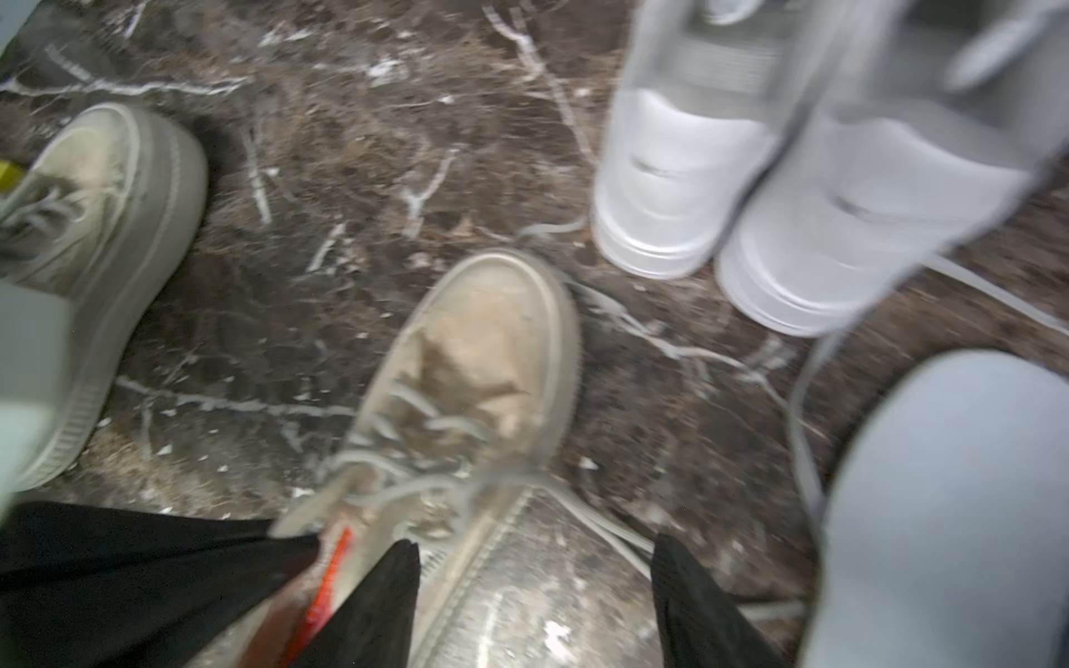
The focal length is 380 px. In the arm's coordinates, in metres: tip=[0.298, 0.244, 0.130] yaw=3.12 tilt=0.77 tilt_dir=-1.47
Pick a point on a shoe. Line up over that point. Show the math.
Shoe: at (102, 212)
Where the gripper would land: (555, 510)
Offset right in the image ≈ -0.277 m
Offset up in the image ≈ 0.160 m
Image right, in the arm's axes = (cos(yaw), sin(yaw)) = (cos(3.12), sin(3.12)) = (-1.000, 0.022)
Image up, in the arm's axes = (-sin(yaw), cos(yaw)) = (-0.022, -1.000)
Move = offset right · image right + offset up · image up = -0.277 · (-1.000, 0.022) + 0.160 · (-0.022, -1.000) = (0.273, -0.166) m
Goal = tip + move = (0.298, 0.244) + (0.273, -0.166) = (0.571, 0.078) m
Length of the move = √(0.273² + (-0.166)²) = 0.320 m
Already lined up (within 0.02 m)? 0.320 ≥ 0.02, so no
